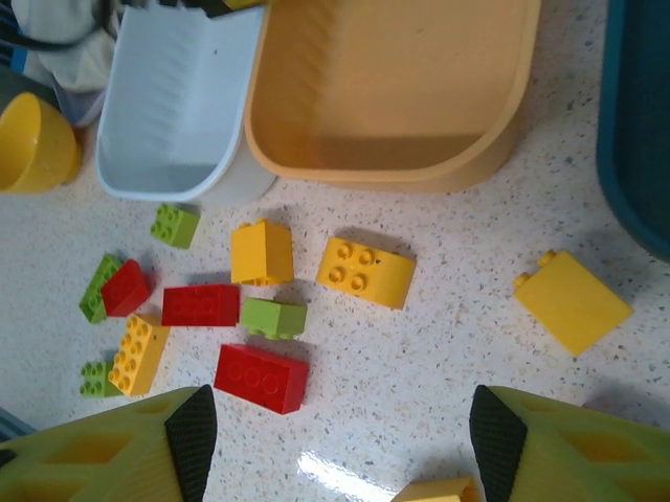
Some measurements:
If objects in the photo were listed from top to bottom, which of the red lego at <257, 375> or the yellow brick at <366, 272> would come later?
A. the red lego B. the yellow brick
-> A
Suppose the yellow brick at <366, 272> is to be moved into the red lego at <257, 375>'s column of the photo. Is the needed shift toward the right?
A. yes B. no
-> B
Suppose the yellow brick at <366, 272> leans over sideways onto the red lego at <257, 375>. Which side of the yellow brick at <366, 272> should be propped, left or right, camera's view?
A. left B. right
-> A
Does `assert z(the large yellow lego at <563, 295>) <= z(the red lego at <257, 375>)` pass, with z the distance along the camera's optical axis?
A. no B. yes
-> B
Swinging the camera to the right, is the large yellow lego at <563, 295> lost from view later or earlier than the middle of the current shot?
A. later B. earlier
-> A
